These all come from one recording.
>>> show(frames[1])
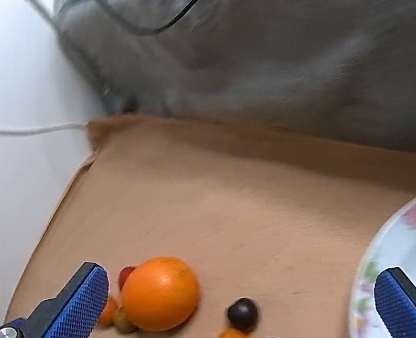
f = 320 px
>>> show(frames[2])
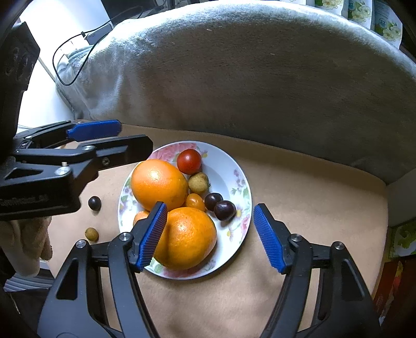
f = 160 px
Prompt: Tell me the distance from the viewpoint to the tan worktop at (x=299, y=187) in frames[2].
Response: 182 mm

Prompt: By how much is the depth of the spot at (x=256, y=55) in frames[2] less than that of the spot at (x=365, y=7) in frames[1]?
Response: 43 mm

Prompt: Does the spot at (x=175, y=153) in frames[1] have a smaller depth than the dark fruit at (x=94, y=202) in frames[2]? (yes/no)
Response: No

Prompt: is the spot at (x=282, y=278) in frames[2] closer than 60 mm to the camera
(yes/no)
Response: No

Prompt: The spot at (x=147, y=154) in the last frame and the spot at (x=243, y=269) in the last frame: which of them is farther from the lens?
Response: The spot at (x=243, y=269) in the last frame

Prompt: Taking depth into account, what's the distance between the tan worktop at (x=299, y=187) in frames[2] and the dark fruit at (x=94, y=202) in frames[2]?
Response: 328 mm

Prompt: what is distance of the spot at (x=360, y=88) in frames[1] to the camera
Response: 196 mm

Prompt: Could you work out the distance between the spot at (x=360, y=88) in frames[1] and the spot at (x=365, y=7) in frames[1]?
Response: 60 mm

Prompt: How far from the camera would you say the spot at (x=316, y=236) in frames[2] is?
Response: 151 mm

